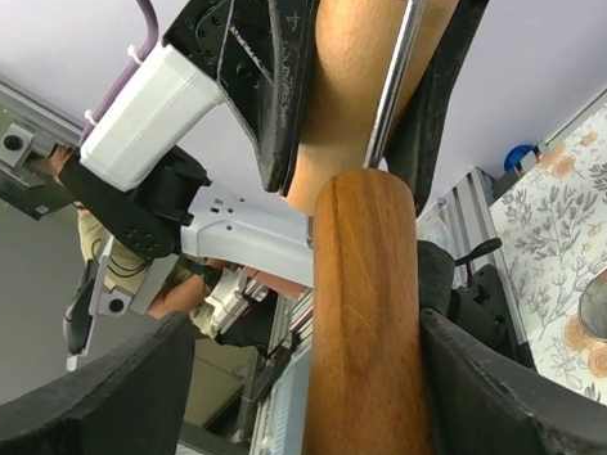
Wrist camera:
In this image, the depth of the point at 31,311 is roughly 218.5 cm.
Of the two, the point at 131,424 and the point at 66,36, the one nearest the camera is the point at 131,424.
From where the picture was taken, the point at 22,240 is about 239.3 cm away.
